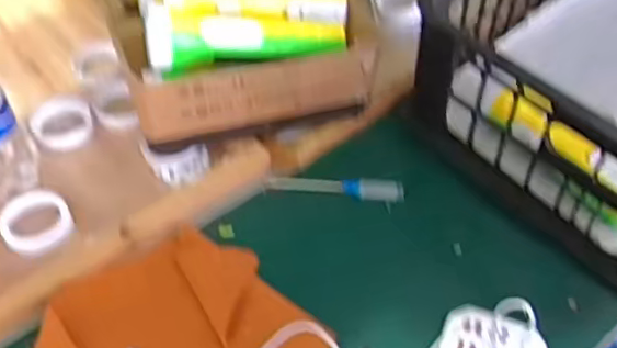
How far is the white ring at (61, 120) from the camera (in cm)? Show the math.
Endpoints: (28, 125), (94, 125)
True span ≈ 6.2 cm
Span in pixels = 94 - 28 = 66 px
Focal length ≈ 660 px
Depth = focal length · true span / span in pixels = 660 · 6.2 / 66 = 62.0 cm
